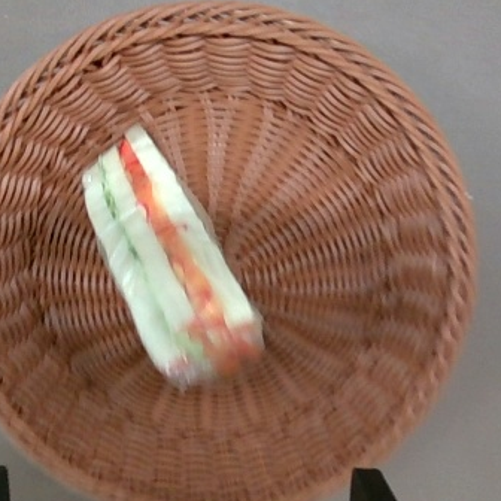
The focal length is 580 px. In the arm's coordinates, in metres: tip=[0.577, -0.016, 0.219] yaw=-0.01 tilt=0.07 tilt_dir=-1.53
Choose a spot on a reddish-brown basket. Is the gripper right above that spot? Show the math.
Reddish-brown basket: at (321, 170)
Spot straight below the gripper: (197, 369)
Error right in the picture: about 0.070 m
Error up in the picture: about 0.078 m
Picture right, in the arm's axes = (cos(yaw), sin(yaw)) = (cos(-0.01), sin(-0.01)) = (1.000, -0.010)
Picture up, in the arm's axes = (-sin(yaw), cos(yaw)) = (0.010, 1.000)
Move = error right * picture right + error up * picture up = 0.070 * (1.000, -0.010) + 0.078 * (0.010, 1.000) = (0.071, 0.077) m
New position = tip + move = (0.577, -0.016) + (0.071, 0.077) = (0.648, 0.061) m
Length of the move = sqrt(0.071^2 + 0.077^2) = 0.105 m
Lined up (within 0.02 m)? 0.105 >= 0.02, so no
